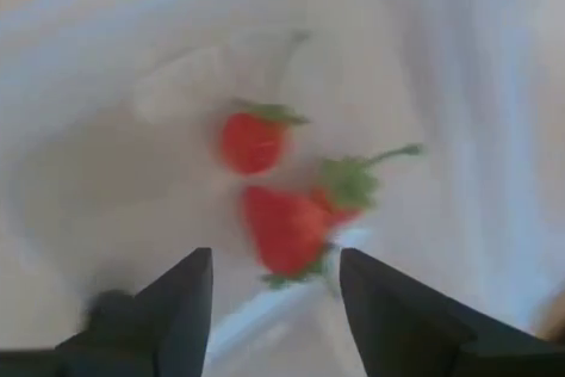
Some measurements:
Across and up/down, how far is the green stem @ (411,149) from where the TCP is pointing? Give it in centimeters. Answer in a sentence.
The sideways and vertical offset from the gripper's axis to the green stem @ (411,149) is 6.7 cm to the right and 1.4 cm up.
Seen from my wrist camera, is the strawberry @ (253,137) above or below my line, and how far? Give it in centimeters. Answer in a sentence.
Viewed through the wrist-mounted camera, the strawberry @ (253,137) is displaced vertically from the gripper's boresight by 2.8 cm up.
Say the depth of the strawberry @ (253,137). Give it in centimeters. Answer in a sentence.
In camera coordinates, the strawberry @ (253,137) has a depth of 14.4 cm.
